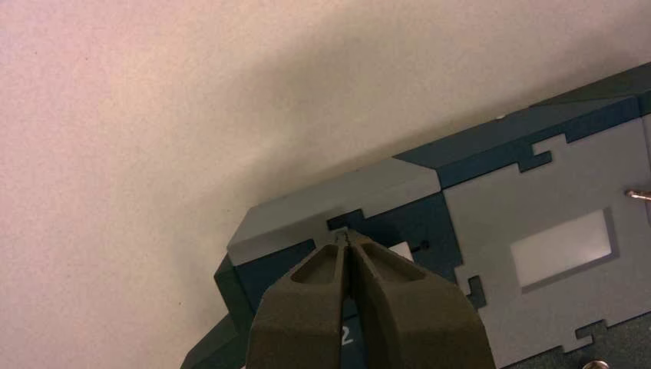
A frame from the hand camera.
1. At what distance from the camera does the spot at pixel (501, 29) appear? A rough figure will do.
22cm.
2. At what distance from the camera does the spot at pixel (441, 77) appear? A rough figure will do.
22cm.
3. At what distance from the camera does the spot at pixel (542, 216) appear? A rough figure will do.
15cm.
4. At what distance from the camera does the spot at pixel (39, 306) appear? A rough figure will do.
23cm.
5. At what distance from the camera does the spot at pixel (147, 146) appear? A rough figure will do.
22cm.
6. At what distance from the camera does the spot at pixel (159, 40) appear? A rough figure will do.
21cm.
